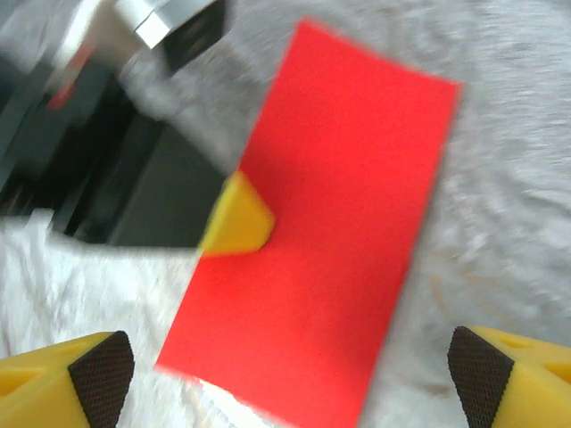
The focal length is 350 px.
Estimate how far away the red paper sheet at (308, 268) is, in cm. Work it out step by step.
Real size ≈ 19.1 cm
Opposite edges: (252, 404), (393, 64)
Size in pixels = √((393 - 252)² + (404 - 64)²) = 368 px
Depth = focal length · real size / size in pixels = 350 · 19.1 / 368 = 18.2 cm
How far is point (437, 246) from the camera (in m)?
0.172
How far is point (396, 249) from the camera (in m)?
0.173
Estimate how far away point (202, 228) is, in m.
0.141
